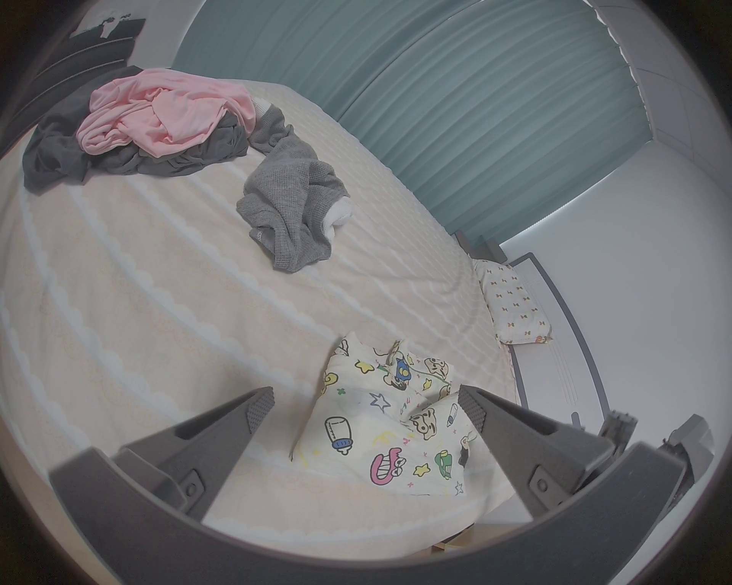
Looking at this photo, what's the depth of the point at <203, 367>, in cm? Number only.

14.1

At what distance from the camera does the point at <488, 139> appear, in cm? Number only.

101.6

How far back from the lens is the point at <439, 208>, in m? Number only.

1.471

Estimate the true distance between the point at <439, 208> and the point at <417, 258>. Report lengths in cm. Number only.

111.9

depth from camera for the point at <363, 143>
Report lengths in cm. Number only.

117.9

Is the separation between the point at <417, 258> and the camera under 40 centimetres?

No

